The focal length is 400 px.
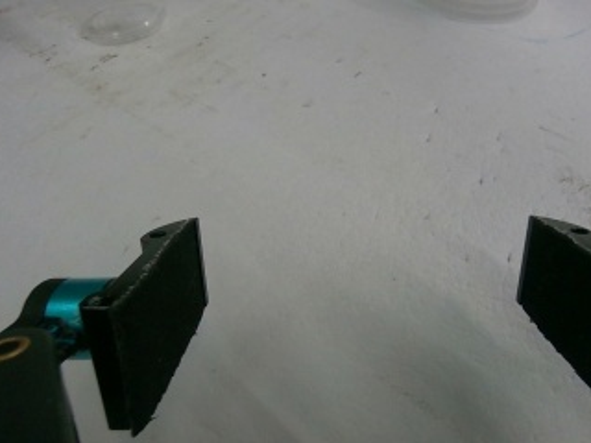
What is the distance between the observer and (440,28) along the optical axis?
0.208m

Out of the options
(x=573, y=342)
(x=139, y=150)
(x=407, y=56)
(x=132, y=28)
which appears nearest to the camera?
(x=573, y=342)

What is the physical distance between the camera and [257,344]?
112 millimetres

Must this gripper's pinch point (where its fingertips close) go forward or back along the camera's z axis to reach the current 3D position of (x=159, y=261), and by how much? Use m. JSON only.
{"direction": "back", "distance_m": 0.035}

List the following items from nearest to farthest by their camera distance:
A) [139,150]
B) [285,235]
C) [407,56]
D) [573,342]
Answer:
[573,342] < [285,235] < [139,150] < [407,56]

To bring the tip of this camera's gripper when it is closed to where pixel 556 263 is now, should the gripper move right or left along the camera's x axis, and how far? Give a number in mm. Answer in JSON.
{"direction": "right", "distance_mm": 40}

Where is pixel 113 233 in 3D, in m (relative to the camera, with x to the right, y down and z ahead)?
(-0.061, 0.004, 0.139)

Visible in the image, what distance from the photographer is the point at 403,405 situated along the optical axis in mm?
100

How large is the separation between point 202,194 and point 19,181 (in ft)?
0.235

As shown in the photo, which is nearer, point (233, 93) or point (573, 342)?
point (573, 342)

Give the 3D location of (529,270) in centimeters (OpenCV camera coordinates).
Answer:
(5.5, 1.1, 9.1)

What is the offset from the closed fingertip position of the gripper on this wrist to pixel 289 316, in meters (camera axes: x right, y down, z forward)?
(-0.017, 0.021, 0.005)

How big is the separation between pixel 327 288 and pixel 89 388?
0.066 meters

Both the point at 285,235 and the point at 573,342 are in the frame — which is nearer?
the point at 573,342

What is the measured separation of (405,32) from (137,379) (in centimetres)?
20.5

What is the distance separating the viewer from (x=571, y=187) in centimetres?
13.7

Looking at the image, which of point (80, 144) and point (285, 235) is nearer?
point (285, 235)

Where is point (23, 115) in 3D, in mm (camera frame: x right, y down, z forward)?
(-119, -47, 182)

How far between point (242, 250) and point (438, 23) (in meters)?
0.170

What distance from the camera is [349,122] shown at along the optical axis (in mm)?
165

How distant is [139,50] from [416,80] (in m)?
0.141

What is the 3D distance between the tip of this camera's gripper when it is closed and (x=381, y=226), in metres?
0.025

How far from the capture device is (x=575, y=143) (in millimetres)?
150

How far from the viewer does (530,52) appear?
0.622 feet

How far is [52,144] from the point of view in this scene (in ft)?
0.554

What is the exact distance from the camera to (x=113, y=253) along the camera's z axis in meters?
0.134
